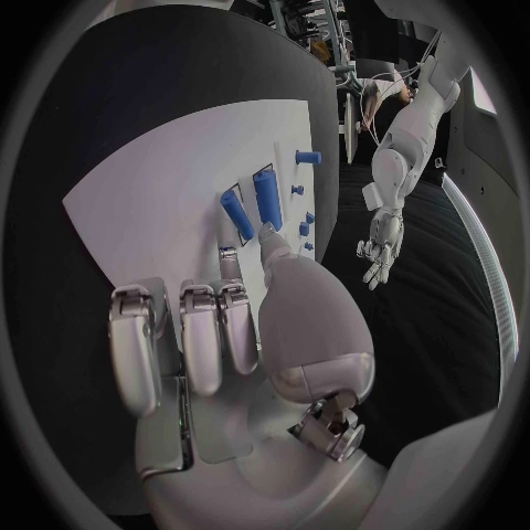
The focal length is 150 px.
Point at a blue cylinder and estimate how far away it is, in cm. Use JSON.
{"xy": [265, 184], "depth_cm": 15.1}
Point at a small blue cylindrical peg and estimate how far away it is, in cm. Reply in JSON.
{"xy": [300, 157], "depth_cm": 22.5}
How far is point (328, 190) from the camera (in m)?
0.494
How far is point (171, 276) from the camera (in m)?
0.117
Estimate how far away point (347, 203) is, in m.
1.470
